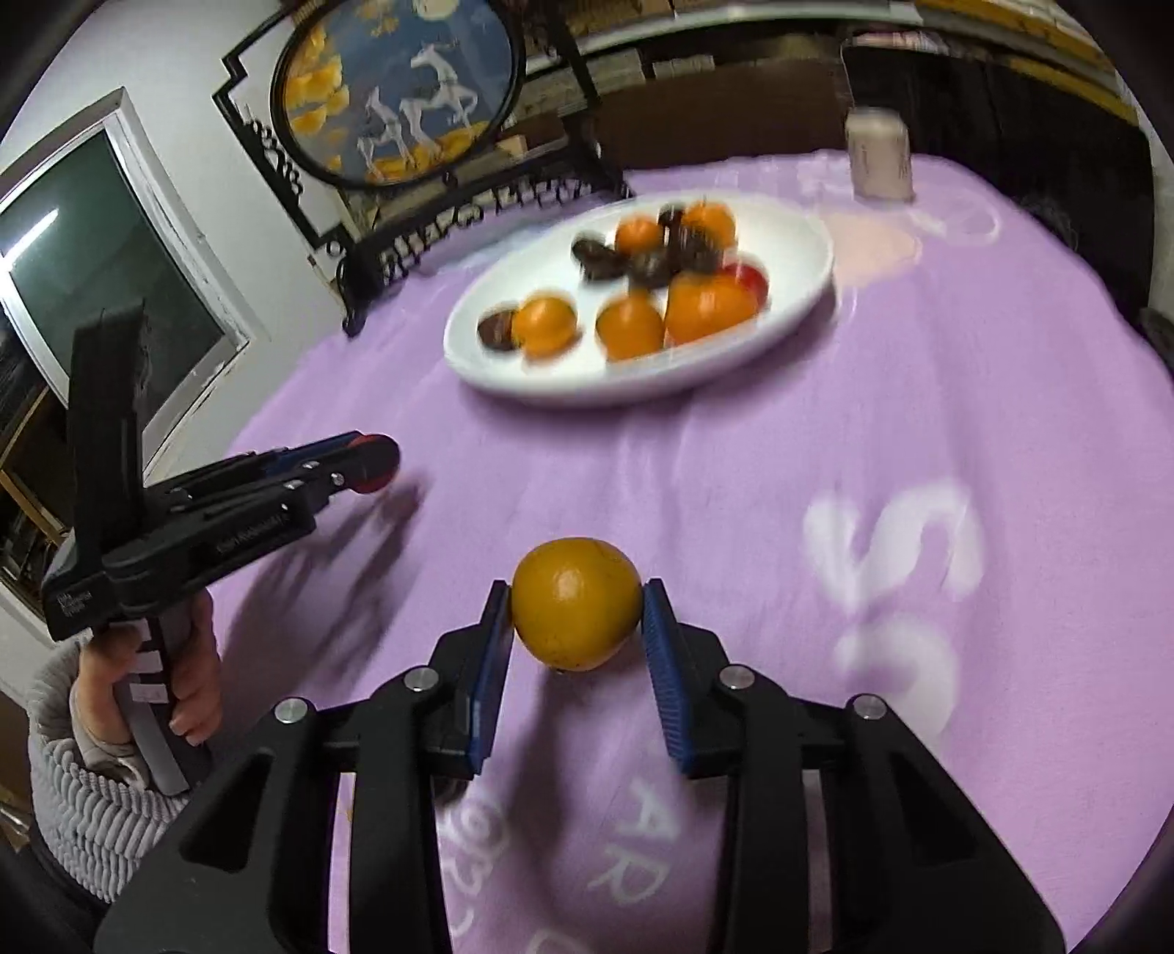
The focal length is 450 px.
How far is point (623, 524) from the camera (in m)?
0.178
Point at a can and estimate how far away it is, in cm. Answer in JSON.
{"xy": [882, 170], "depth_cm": 26.7}
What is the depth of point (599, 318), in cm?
21.9
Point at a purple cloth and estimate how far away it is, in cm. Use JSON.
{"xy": [841, 452], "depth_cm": 15.9}
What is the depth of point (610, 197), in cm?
48.7
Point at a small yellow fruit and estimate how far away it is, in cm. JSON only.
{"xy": [577, 597], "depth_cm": 10.4}
